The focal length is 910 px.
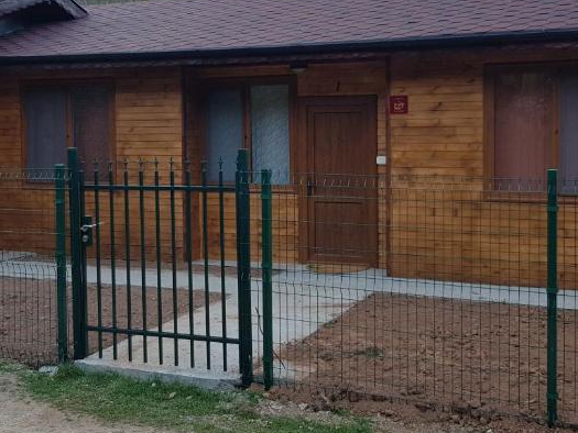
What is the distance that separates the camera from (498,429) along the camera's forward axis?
5546 millimetres

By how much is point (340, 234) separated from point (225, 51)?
108 inches

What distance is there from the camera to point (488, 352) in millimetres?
7222

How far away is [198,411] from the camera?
19.5 ft

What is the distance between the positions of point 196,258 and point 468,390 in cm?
642

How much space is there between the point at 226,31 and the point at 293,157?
6.49 feet

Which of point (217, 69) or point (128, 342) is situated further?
point (217, 69)

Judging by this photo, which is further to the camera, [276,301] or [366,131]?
[366,131]

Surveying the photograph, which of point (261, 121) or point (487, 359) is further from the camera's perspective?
point (261, 121)

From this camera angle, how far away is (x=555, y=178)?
5555 millimetres

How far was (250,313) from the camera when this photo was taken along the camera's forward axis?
6310 millimetres

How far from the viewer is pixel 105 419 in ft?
19.1

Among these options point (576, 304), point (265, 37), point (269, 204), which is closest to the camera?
point (269, 204)

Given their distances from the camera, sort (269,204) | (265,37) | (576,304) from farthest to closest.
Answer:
1. (265,37)
2. (576,304)
3. (269,204)

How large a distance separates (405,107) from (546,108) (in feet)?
5.19

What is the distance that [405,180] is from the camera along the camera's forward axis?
1042 cm

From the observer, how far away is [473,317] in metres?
8.65

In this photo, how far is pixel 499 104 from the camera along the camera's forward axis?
10402mm

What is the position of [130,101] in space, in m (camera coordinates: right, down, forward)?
(-2.14, -1.56, 12.10)

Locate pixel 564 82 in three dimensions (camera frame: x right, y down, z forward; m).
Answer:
(3.04, -1.49, 10.13)

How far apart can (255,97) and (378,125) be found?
181 centimetres

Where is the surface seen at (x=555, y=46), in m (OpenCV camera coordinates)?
(2.87, -1.84, 9.84)

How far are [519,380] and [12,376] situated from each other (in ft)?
12.0
